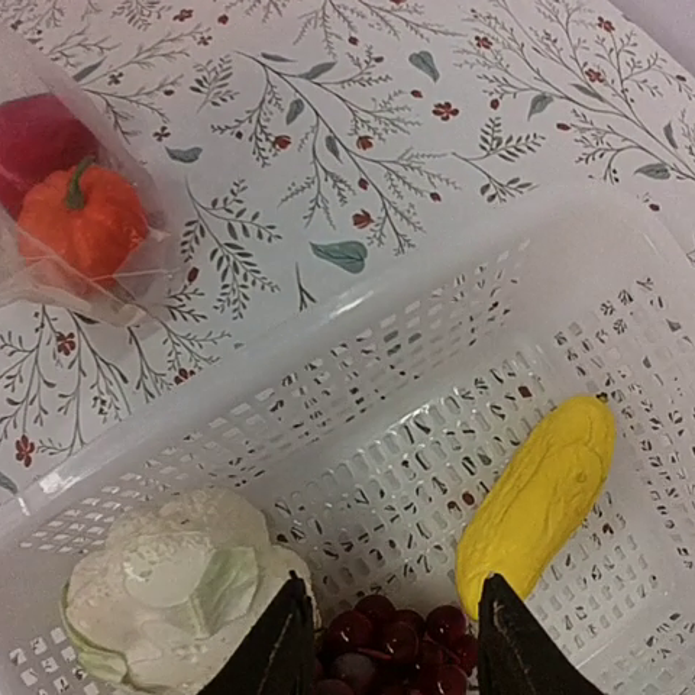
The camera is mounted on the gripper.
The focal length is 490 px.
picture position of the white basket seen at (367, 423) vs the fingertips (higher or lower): higher
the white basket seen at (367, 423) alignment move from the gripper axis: 11 mm to the left; 56 mm down
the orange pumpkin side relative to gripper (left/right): left
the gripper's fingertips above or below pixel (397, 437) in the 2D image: below
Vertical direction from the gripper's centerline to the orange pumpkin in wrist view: up
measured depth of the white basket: 250 mm
